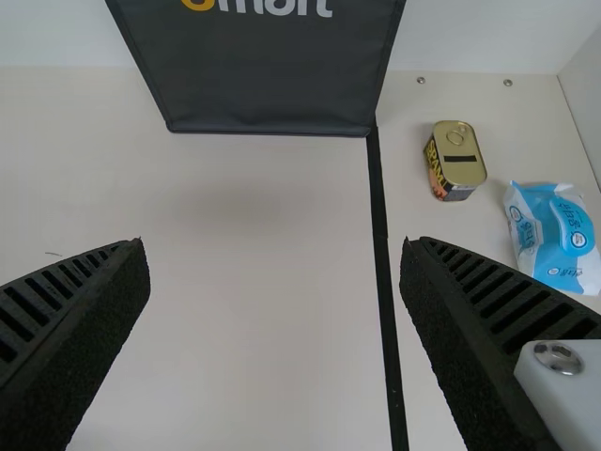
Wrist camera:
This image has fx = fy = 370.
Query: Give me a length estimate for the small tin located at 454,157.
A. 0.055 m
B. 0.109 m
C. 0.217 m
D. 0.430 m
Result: B
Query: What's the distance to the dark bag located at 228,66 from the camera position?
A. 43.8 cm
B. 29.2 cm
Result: A
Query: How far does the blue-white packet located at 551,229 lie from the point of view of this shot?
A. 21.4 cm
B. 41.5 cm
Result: B
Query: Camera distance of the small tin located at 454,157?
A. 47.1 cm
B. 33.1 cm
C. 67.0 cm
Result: A
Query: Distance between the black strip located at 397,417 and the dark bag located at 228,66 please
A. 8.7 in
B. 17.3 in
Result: B
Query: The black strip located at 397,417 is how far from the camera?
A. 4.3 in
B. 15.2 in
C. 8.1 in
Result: B
